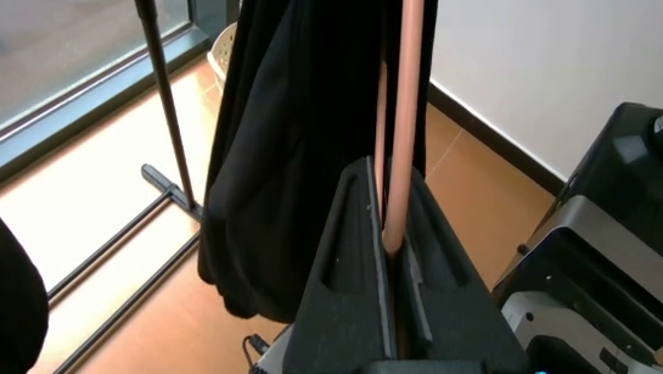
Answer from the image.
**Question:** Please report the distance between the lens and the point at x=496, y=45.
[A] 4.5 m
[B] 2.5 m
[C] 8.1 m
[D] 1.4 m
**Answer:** D

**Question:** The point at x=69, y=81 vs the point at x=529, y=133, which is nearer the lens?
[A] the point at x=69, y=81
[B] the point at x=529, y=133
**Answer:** A

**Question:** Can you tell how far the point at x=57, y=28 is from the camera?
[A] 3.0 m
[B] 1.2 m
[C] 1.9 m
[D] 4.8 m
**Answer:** B

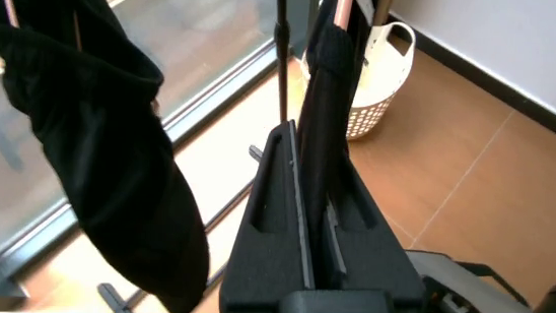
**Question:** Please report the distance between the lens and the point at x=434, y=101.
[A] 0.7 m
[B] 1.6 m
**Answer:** B

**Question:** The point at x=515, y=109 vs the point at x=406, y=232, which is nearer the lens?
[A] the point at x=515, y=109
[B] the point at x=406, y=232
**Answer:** B

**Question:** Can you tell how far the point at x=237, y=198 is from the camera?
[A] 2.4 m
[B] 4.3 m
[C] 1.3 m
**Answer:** C

